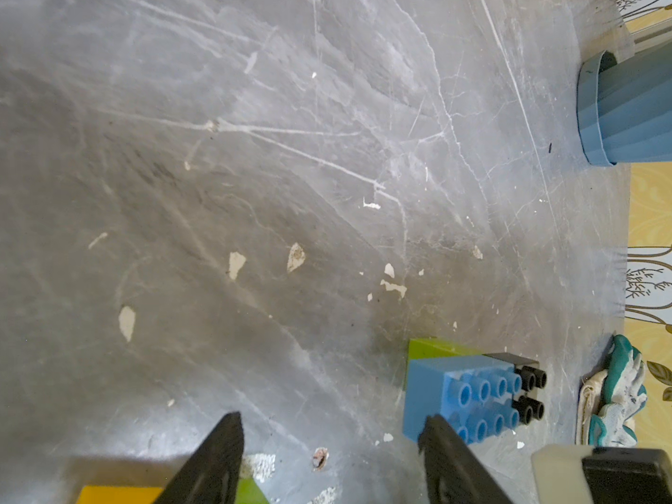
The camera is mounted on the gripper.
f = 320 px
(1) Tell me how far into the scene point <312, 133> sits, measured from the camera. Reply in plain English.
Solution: Relative to the camera, point <312, 133> sits at a depth of 0.157 metres.
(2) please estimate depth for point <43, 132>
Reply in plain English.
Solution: The z-distance from the camera to point <43, 132> is 0.095 metres.
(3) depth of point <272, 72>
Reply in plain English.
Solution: The z-distance from the camera to point <272, 72> is 0.144 metres.
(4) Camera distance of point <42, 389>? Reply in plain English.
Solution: Point <42, 389> is at a depth of 0.096 metres.
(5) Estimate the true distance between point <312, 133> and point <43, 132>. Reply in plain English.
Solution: The direct distance between point <312, 133> and point <43, 132> works out to 0.102 metres.
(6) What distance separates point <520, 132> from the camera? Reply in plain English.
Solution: The depth at point <520, 132> is 0.301 metres.
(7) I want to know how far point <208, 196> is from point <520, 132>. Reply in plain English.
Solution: The straight-line distance between point <208, 196> and point <520, 132> is 0.295 metres.
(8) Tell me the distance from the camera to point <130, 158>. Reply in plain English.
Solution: Relative to the camera, point <130, 158> sits at a depth of 0.110 metres.
